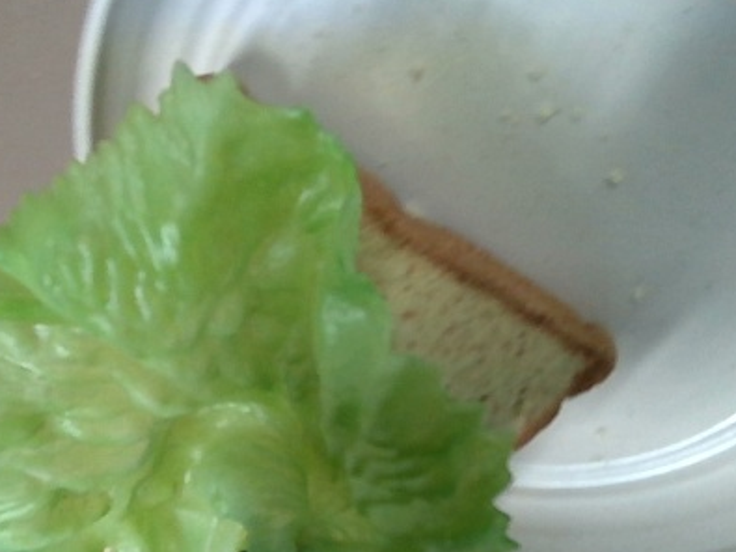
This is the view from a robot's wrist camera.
| bread in frame | 1 |
| straight-line distance point 79,457 to point 351,174 (cm) | 8 |
| can see the lettuce | 1 |
